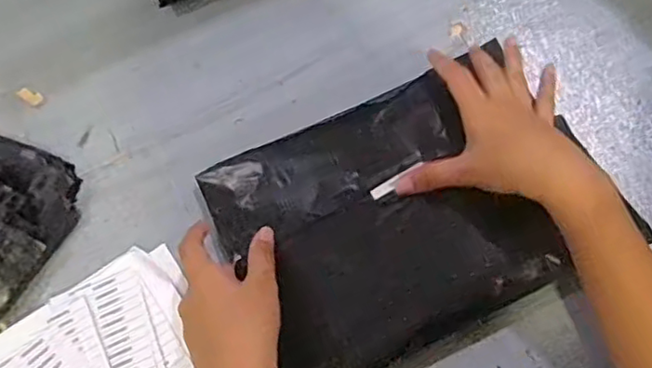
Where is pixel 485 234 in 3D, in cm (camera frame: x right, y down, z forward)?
(11.3, 3.5, 43.1)

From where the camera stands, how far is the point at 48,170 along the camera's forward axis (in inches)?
20.69

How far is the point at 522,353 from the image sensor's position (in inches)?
16.46

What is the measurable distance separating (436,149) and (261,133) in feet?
0.509

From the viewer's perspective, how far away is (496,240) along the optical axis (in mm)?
428

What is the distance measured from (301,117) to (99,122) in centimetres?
18.3

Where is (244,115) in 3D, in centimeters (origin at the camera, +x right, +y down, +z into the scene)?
(-6.9, -5.9, 54.7)

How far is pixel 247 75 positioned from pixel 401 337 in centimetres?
27.5

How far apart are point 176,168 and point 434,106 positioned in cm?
22.2

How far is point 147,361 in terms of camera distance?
0.458 meters

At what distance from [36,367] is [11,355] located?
0.023 m

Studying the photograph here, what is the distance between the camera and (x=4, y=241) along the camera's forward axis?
486mm

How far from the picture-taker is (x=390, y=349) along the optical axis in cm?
42.8

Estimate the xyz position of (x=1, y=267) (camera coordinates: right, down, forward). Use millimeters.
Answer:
(-239, 62, 484)

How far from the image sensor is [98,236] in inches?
20.15

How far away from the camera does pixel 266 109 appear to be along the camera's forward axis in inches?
21.52

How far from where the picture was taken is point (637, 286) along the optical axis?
36.1 centimetres
